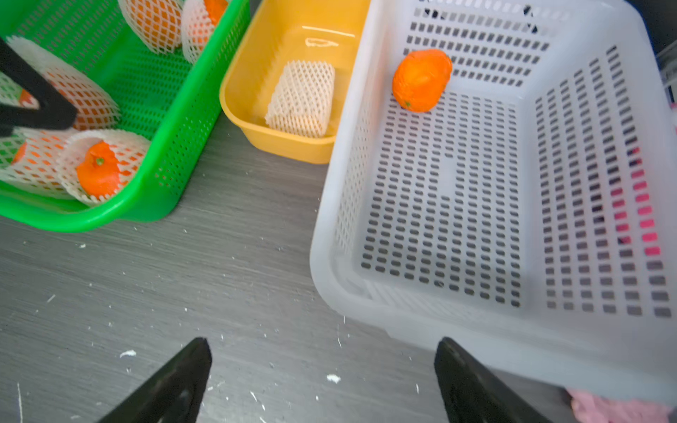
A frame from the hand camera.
* **the orange at x=421, y=77 span across (cm):** 6.0
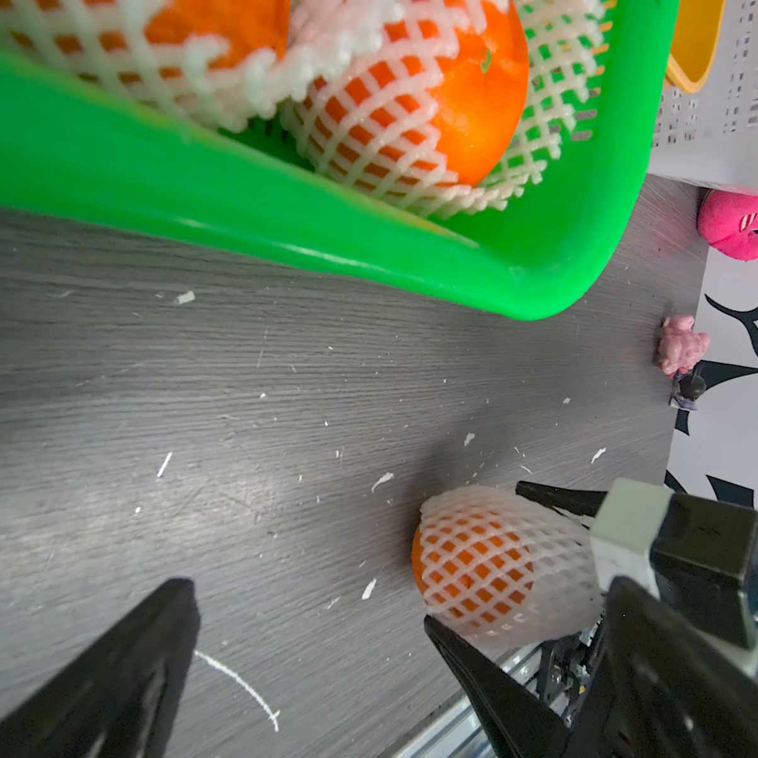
* **the pink toy at x=683, y=345 span across (cm):** 5.5
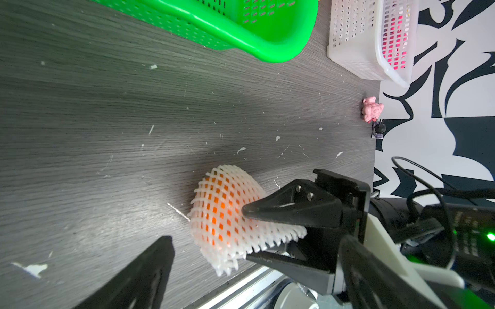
* **the small pink toy at x=372, y=108 span across (cm):** 5.4
